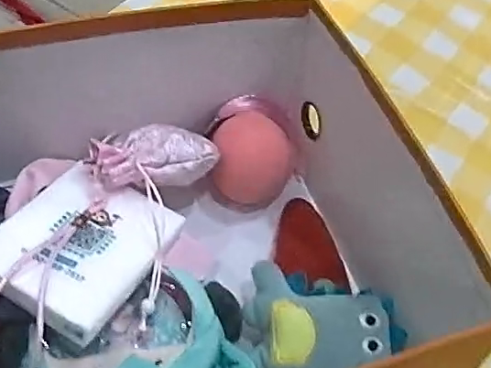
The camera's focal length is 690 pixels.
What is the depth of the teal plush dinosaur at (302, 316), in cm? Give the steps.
Real size ≈ 6.3 cm
Endpoints: (257, 329), (377, 295)
Apparent size = sqrt((377 - 257)^2 + (329 - 295)^2) = 125 px
Depth = focal length * real size / apparent size = 690 * 6.3 / 125 = 34.8 cm
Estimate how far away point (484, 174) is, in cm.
44.3
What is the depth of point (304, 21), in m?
0.359
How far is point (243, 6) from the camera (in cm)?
34.0
